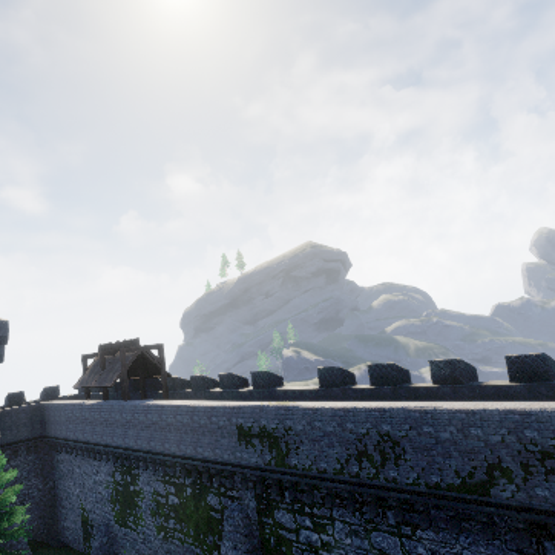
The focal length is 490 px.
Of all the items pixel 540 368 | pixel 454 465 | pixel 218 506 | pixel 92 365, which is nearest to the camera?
pixel 454 465

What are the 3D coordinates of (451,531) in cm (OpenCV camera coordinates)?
(528, 778, 1483)

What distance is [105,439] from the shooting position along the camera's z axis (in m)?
30.9

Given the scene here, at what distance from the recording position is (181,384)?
32.9m

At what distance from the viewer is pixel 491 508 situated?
13.8m

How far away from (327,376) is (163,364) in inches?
546

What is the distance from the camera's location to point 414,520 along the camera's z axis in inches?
627

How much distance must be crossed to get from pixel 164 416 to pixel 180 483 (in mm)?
3671

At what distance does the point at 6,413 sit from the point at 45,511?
851 cm

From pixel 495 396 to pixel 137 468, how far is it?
68.4 feet

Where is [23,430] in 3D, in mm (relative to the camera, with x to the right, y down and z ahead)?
(-19917, 12130, 37974)

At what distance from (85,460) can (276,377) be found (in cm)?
1727

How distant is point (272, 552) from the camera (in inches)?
817

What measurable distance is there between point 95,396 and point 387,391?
2903 centimetres

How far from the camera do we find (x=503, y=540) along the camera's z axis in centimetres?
1394

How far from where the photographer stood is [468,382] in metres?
18.8

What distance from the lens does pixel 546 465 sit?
1268cm

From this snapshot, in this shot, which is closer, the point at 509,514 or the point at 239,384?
the point at 509,514

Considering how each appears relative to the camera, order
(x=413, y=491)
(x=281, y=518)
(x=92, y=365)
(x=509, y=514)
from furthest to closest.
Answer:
1. (x=92, y=365)
2. (x=281, y=518)
3. (x=413, y=491)
4. (x=509, y=514)

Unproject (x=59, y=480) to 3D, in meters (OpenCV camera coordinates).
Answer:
(-17.15, 16.10, 37.93)

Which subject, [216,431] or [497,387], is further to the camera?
[216,431]

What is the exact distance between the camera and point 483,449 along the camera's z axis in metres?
13.8

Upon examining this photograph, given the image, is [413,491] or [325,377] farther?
[325,377]
